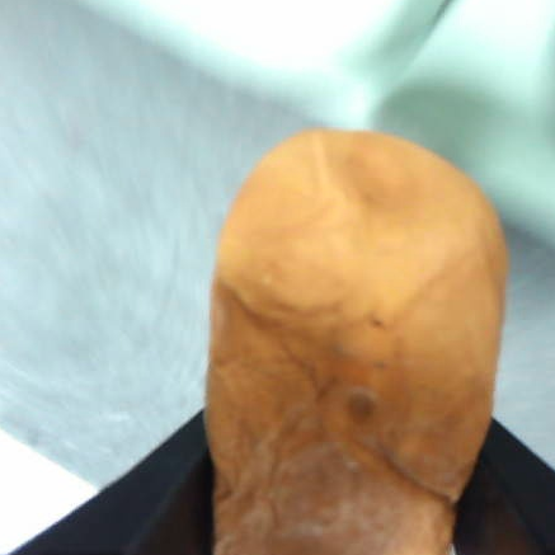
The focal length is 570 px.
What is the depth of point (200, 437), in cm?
9.8
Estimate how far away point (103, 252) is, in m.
0.23
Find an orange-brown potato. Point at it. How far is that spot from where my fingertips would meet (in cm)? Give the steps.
Where the fingertips would meet: pixel (337, 405), depth ≈ 12.3 cm
Orange-brown potato: pixel (361, 282), depth ≈ 8.2 cm
Ahead = object depth - fingertip depth = 8.2 - 12.3 = -4.1 cm
Right of the fingertips ≈ 0.3 cm
Down from the fingertips ≈ -2.7 cm
Total distance = sqrt(ahead^2 + right^2 + down^2) = sqrt((-4.1)^2 + 0.3^2 + (-2.7)^2) = 4.9 cm
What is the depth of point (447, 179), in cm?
9.1
